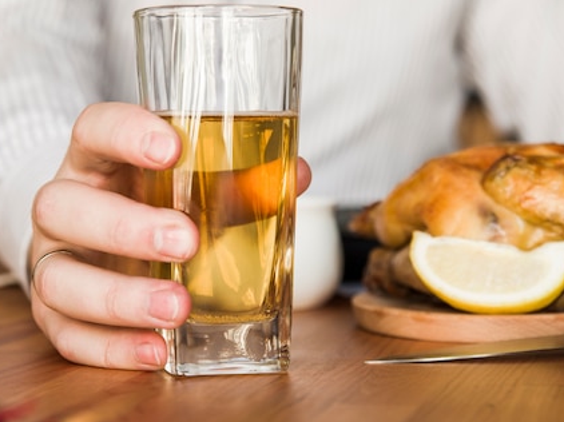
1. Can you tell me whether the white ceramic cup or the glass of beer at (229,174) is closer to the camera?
glass of beer
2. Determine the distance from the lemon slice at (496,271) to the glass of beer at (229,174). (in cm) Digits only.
15.9
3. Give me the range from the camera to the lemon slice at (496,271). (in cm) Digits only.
70.7
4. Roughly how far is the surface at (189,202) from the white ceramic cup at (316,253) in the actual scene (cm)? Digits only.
19.5
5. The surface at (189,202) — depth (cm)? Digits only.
61.2
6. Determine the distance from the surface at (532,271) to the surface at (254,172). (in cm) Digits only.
15.6
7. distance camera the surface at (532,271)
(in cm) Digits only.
70.0
